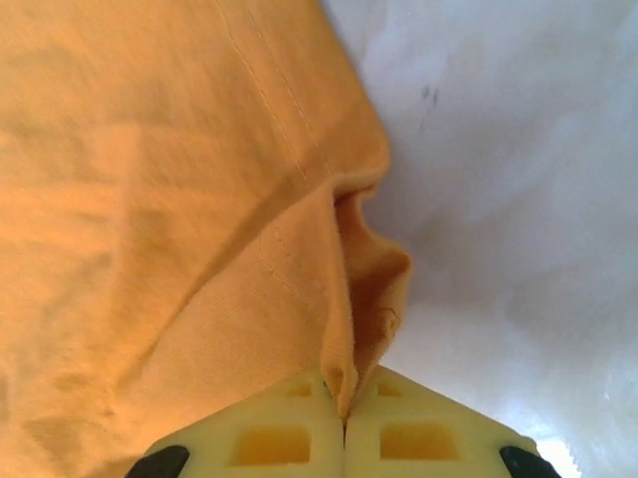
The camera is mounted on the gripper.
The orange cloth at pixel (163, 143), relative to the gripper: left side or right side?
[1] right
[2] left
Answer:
[2]
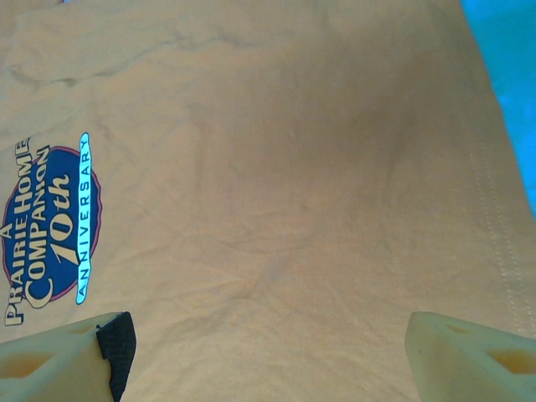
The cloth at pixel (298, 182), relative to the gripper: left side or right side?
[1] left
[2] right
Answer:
[2]
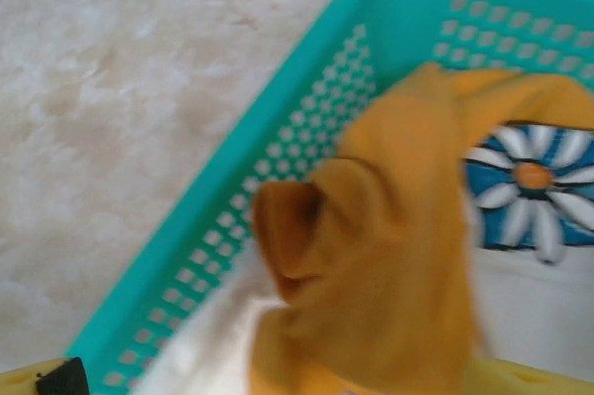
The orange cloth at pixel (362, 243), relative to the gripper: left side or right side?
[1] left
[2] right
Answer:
[2]
